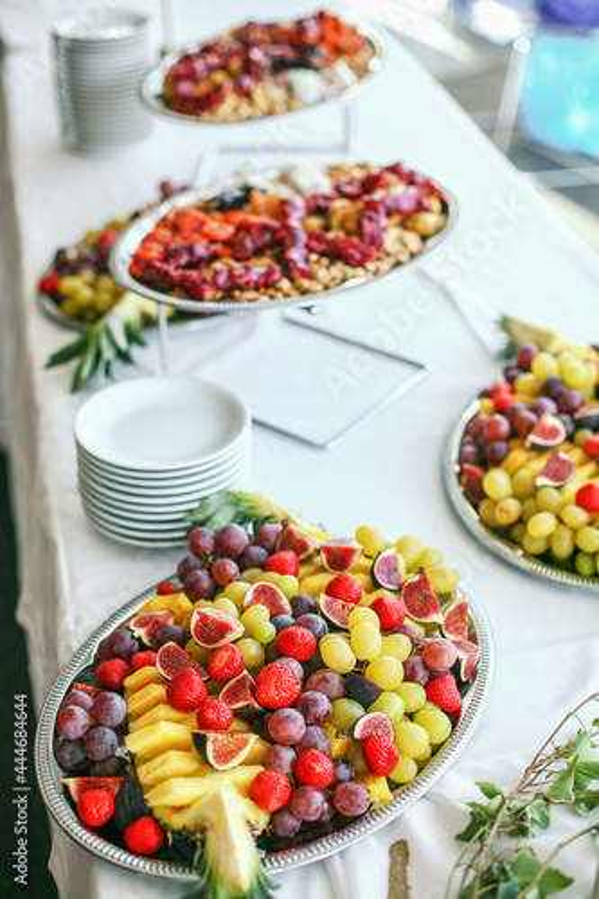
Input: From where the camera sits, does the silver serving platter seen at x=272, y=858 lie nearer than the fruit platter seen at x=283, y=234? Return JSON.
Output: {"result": true}
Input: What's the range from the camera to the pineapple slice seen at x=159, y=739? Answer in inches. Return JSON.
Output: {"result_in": 48.4}
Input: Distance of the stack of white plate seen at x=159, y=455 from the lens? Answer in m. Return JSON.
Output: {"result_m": 1.572}
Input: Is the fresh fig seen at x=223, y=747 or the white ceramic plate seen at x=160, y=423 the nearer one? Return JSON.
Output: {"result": "fresh fig"}
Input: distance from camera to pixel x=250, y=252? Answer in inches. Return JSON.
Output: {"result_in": 71.4}
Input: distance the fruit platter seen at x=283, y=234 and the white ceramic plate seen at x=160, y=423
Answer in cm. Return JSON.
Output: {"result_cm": 34.4}
